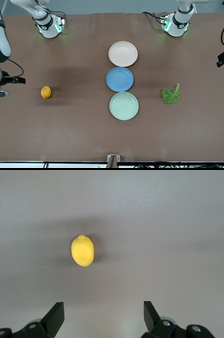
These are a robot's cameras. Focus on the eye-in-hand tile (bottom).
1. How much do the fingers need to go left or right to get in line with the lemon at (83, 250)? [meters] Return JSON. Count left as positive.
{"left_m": 0.067}
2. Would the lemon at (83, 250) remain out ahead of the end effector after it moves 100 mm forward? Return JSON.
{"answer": true}
